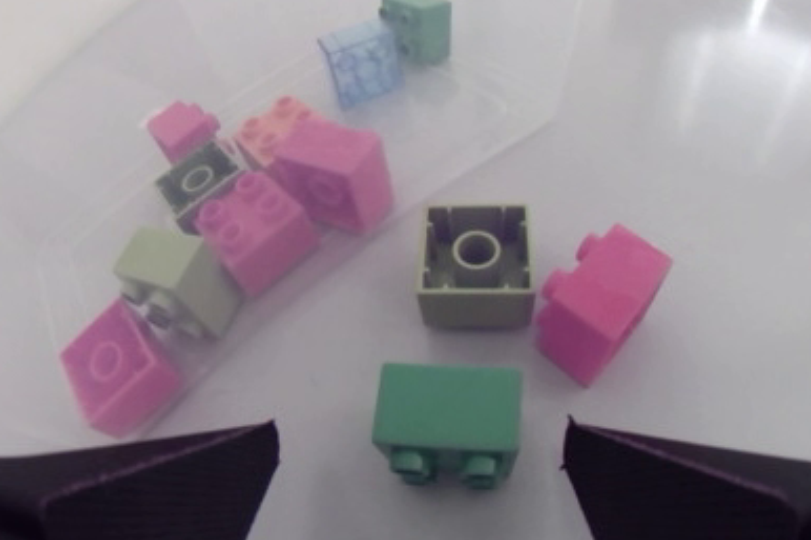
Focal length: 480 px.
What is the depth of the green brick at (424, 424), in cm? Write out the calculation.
Physical span ≈ 3.1 cm
Edge pixels: (372, 422), (519, 430)
Span in pixels = √((519 - 372)² + (430 - 422)²) = 147 px
Distance = focal length · physical span / span in pixels = 480 · 3.1 / 147 = 10.1 cm
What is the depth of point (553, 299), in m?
0.110
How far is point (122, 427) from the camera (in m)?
0.128
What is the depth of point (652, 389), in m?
0.126
